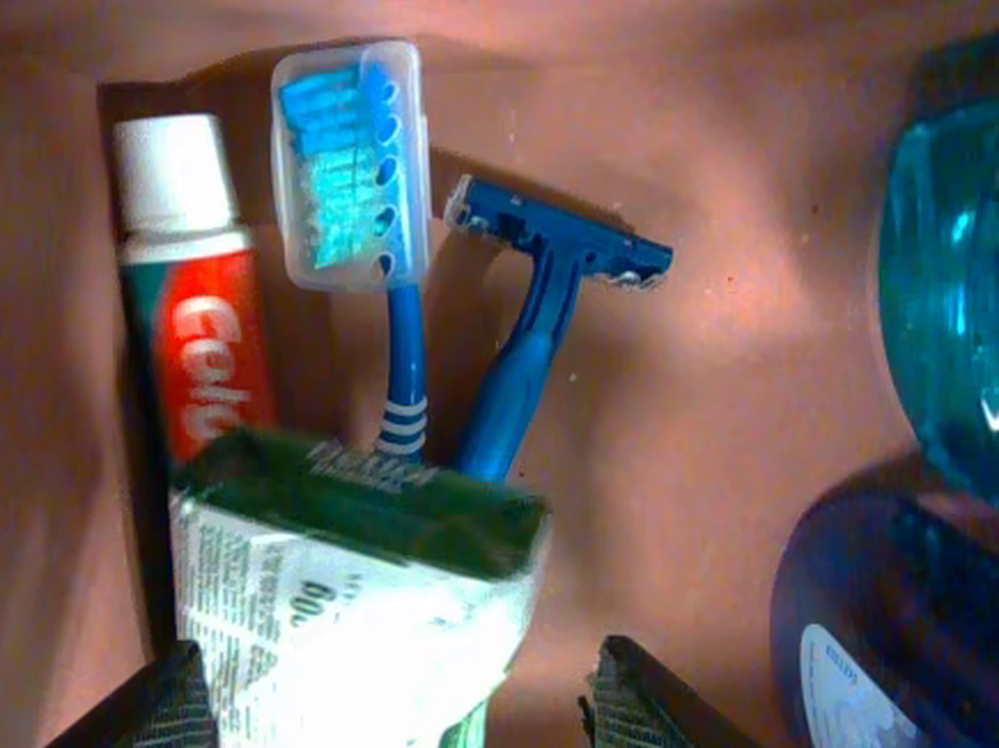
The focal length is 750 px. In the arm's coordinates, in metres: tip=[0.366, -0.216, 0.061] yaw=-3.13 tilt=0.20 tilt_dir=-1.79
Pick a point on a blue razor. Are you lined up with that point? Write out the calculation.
Blue razor: pixel (533, 299)
Where the gripper would land: (398, 648)
Offset right in the picture ≈ 0.028 m
Offset up in the picture ≈ 0.041 m
Picture right, in the arm's axes = (cos(yaw), sin(yaw)) = (cos(-3.13), sin(-3.13)) = (-1.000, -0.012)
Picture up, in the arm's axes = (-sin(yaw), cos(yaw)) = (0.012, -1.000)
Move = offset right × picture right + offset up × picture up = 0.028 × (-1.000, -0.012) + 0.041 × (0.012, -1.000) = (-0.028, -0.041) m
New position = tip + move = (0.366, -0.216) + (-0.028, -0.041) = (0.338, -0.257) m
Distance to move = √((-0.028)² + (-0.041)²) = 0.050 m
Lined up (within 0.02 m)? 0.050 ≥ 0.02, so no
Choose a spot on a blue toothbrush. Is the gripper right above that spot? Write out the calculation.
Blue toothbrush: pixel (357, 159)
Where the gripper would land: (398, 648)
Offset right in the picture ≈ -0.005 m
Offset up in the picture ≈ 0.066 m
Picture right, in the arm's axes = (cos(yaw), sin(yaw)) = (cos(-3.13), sin(-3.13)) = (-1.000, -0.012)
Picture up, in the arm's axes = (-sin(yaw), cos(yaw)) = (0.012, -1.000)
Move = offset right × picture right + offset up × picture up = -0.005 × (-1.000, -0.012) + 0.066 × (0.012, -1.000) = (0.006, -0.066) m
New position = tip + move = (0.366, -0.216) + (0.006, -0.066) = (0.372, -0.282) m
Distance to move = √(0.006² + (-0.066)²) = 0.066 m
Lined up (within 0.02 m)? 0.066 ≥ 0.02, so no
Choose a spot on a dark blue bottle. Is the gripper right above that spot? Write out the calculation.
Dark blue bottle: pixel (958, 666)
Where the gripper would land: (398, 648)
Offset right in the picture ≈ 0.099 m
Offset up in the picture ≈ -0.018 m
Picture right, in the arm's axes = (cos(yaw), sin(yaw)) = (cos(-3.13), sin(-3.13)) = (-1.000, -0.012)
Picture up, in the arm's axes = (-sin(yaw), cos(yaw)) = (0.012, -1.000)
Move = offset right × picture right + offset up × picture up = 0.099 × (-1.000, -0.012) + (-0.018) × (0.012, -1.000) = (-0.099, 0.017) m
New position = tip + move = (0.366, -0.216) + (-0.099, 0.017) = (0.267, -0.199) m
Distance to move = √((-0.099)² + 0.017²) = 0.100 m
Lined up (within 0.02 m)? 0.100 ≥ 0.02, so no
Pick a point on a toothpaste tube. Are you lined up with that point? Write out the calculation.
Toothpaste tube: pixel (198, 322)
Where the gripper would land: (398, 648)
Offset right in the picture ≈ -0.035 m
Offset up in the picture ≈ 0.037 m
Picture right, in the arm's axes = (cos(yaw), sin(yaw)) = (cos(-3.13), sin(-3.13)) = (-1.000, -0.012)
Picture up, in the arm's axes = (-sin(yaw), cos(yaw)) = (0.012, -1.000)
Move = offset right × picture right + offset up × picture up = -0.035 × (-1.000, -0.012) + 0.037 × (0.012, -1.000) = (0.035, -0.037) m
New position = tip + move = (0.366, -0.216) + (0.035, -0.037) = (0.401, -0.253) m
Distance to move = √(0.035² + (-0.037)²) = 0.051 m
Lined up (within 0.02 m)? 0.051 ≥ 0.02, so no
